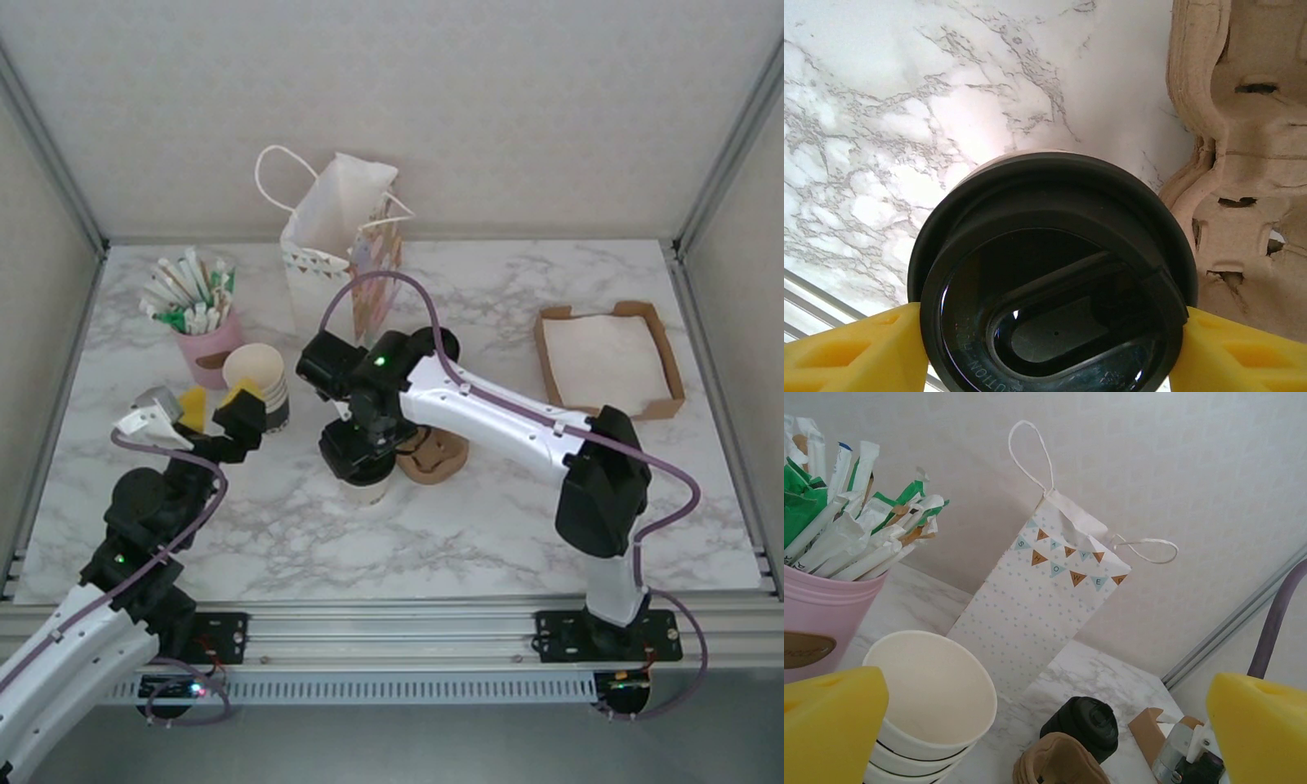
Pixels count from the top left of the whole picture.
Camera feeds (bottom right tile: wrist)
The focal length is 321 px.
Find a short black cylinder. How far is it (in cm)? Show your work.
Position in the image: (1085, 723)
Edges: (1054, 712), (1117, 740)
Span in the image = sqrt((1117 - 1054)**2 + (740 - 712)**2) = 69 px
Physical span ~ 9.1 cm
Distance from the camera = focal length * physical span / span in the image = 321 * 9.1 / 69 = 42.3 cm
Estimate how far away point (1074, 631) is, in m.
0.34
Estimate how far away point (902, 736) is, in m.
0.16
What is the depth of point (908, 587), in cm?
53.3
